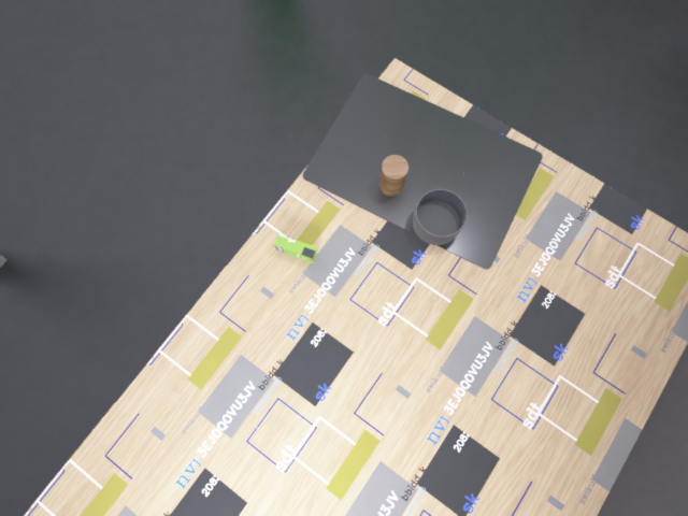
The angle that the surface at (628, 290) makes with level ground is 0 degrees.
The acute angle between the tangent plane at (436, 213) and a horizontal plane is 0 degrees.
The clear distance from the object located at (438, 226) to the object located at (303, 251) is 183mm.
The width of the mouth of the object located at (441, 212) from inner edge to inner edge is 87mm.
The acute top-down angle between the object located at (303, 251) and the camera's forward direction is 69 degrees.
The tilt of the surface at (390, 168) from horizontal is 0 degrees.
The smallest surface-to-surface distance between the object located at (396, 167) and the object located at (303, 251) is 170mm.
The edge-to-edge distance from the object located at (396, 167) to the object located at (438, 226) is 44mm.
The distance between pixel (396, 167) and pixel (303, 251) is 222mm.
